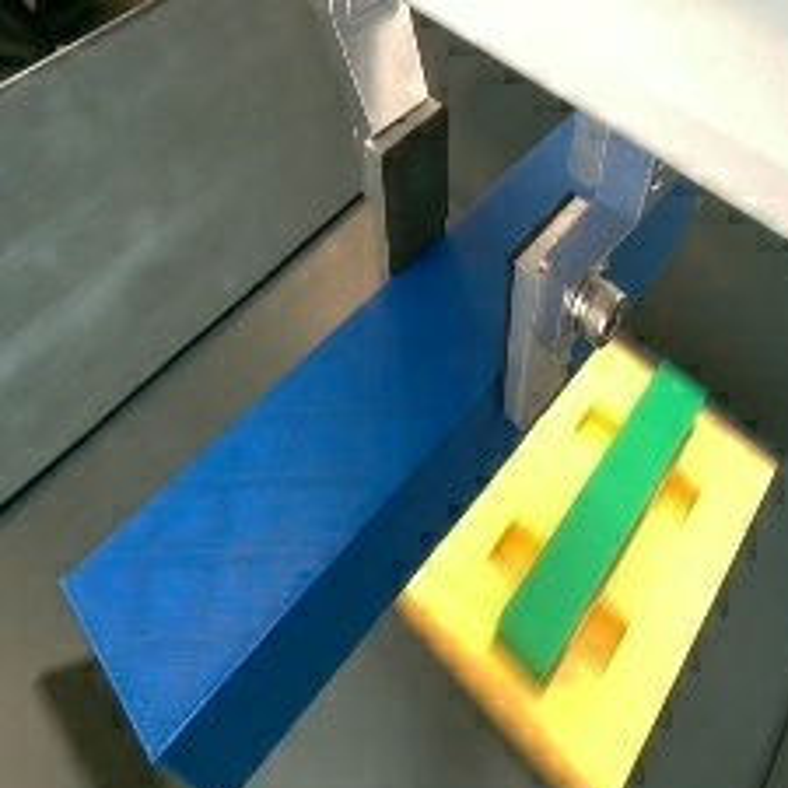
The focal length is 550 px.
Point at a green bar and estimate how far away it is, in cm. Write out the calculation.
Pixel: (593, 527)
Opposite edges: (518, 659), (681, 378)
Apparent span = sqrt((681 - 518)**2 + (659 - 378)**2) = 325 px
Actual span ~ 20.2 cm
Distance from the camera = focal length * actual span / apparent span = 550 * 20.2 / 325 = 34.2 cm
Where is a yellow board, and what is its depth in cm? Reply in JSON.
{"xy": [719, 548], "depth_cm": 37.4}
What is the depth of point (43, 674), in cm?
36.7
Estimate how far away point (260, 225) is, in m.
0.557
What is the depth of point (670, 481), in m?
0.410
